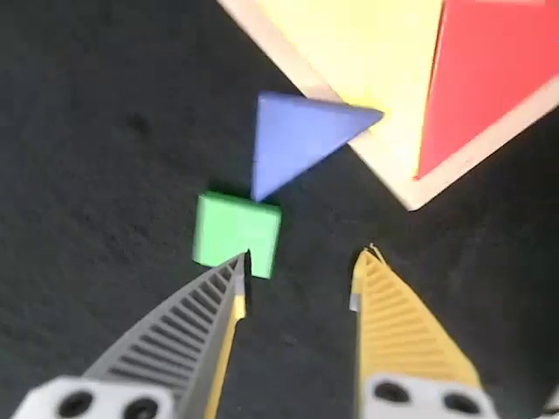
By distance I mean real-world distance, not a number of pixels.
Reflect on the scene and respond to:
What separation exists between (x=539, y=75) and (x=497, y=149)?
0.103 feet

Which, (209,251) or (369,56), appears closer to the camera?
(369,56)

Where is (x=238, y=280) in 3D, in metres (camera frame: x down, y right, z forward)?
(0.022, -0.009, 0.116)

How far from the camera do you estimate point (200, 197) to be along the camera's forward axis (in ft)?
0.612

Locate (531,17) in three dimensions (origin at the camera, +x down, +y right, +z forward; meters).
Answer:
(-0.068, 0.095, 0.143)

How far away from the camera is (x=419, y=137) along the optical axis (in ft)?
0.529

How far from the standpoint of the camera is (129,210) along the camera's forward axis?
193 millimetres

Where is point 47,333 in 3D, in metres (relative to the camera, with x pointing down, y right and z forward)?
(0.074, -0.127, 0.228)

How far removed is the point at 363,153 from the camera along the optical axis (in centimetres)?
16.8

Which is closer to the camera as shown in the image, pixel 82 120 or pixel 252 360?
pixel 82 120

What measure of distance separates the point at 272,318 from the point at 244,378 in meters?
0.046

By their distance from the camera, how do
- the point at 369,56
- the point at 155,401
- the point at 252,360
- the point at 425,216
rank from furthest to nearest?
the point at 252,360, the point at 425,216, the point at 369,56, the point at 155,401

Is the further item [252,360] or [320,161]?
[252,360]

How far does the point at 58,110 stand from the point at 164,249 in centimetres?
7.9

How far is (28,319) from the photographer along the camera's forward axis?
22.5 cm

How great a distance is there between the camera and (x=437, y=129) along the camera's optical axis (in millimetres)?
159

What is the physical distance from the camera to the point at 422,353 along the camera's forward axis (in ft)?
0.282

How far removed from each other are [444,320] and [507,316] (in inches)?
1.18

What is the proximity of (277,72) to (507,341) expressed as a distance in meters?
0.175

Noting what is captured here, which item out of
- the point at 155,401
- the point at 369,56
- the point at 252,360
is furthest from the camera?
the point at 252,360

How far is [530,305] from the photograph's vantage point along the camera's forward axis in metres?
0.193

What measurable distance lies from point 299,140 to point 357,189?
1.44 inches

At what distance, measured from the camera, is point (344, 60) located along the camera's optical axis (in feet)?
0.513
